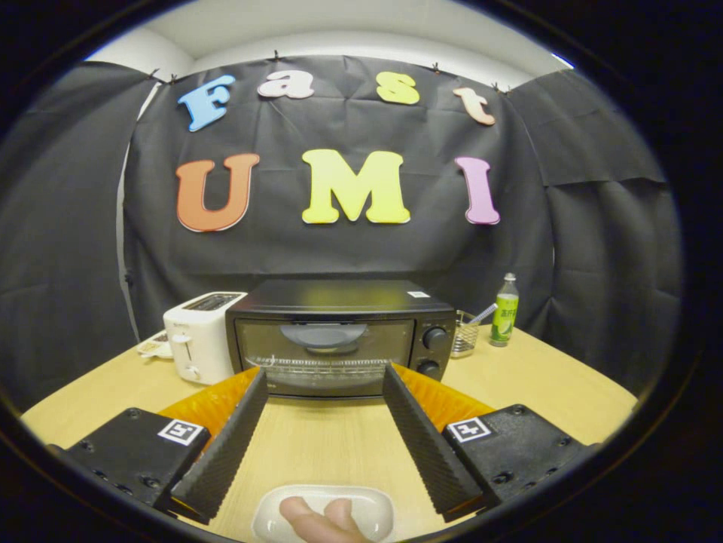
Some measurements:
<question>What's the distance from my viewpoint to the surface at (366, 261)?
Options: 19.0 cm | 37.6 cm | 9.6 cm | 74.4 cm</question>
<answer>74.4 cm</answer>
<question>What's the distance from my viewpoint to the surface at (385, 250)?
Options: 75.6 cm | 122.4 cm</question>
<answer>75.6 cm</answer>
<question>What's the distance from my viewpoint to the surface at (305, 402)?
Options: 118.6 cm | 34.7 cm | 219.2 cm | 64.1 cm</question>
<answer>34.7 cm</answer>
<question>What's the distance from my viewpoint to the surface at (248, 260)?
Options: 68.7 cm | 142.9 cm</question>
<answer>68.7 cm</answer>
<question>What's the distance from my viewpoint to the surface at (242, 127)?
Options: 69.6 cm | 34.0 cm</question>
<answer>69.6 cm</answer>
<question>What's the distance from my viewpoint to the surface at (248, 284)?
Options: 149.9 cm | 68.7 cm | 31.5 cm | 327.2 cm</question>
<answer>68.7 cm</answer>
